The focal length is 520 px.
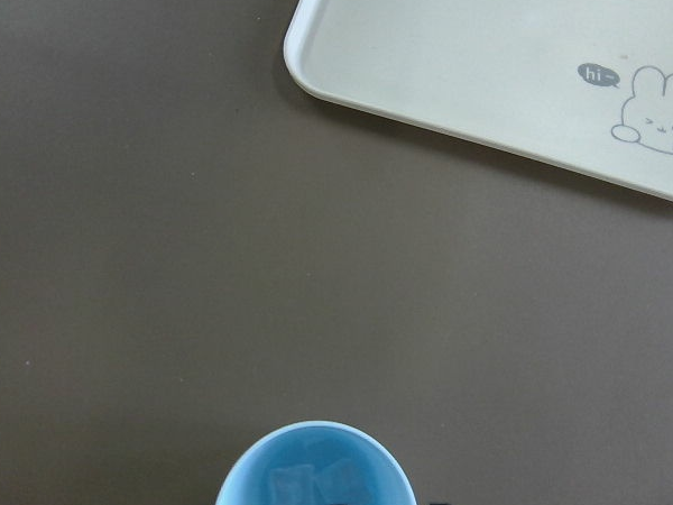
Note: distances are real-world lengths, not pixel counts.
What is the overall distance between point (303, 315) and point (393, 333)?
0.05 m

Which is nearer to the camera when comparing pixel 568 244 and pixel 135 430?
pixel 135 430

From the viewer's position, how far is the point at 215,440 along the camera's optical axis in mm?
275

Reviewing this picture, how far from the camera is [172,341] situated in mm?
289

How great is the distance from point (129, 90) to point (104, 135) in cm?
3.4

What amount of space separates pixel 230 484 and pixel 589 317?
219 millimetres

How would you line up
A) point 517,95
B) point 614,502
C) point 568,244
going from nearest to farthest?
point 614,502 → point 568,244 → point 517,95

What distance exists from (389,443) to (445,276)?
0.10 m

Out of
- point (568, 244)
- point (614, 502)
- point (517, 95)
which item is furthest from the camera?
point (517, 95)

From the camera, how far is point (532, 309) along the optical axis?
0.985 ft

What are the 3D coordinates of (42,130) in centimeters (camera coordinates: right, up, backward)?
(-18.1, 7.5, -32.0)

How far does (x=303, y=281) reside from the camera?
30.0cm

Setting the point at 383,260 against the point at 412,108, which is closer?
the point at 383,260

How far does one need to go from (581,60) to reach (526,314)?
0.589 ft

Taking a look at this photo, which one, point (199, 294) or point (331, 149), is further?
point (331, 149)

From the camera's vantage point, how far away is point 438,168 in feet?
1.06

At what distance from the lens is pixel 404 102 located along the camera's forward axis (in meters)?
0.33

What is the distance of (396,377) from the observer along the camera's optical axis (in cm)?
28.7

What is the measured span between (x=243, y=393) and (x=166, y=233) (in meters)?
0.10

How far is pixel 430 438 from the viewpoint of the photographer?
0.28 meters

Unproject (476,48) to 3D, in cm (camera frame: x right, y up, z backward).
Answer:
(9.3, 13.6, -34.4)

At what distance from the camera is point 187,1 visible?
349mm

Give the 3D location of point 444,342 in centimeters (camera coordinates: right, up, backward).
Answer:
(6.1, -5.1, -29.3)
